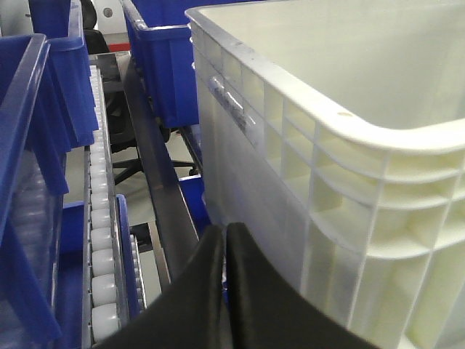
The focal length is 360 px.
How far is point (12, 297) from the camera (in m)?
0.238
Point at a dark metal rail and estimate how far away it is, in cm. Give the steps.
Location: (156, 197)
Opposite edges: (144, 172), (172, 165)
Size in the image = √((172 − 144)² + (172 − 165)²) = 29 px
Actual size ≈ 3.8 cm
Depth = focal length × actual size / size in the image = 360 × 3.8 / 29 = 47.2 cm
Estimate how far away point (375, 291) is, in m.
0.160
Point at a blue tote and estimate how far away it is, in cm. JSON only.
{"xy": [33, 145], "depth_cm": 37.5}
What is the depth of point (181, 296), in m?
0.076
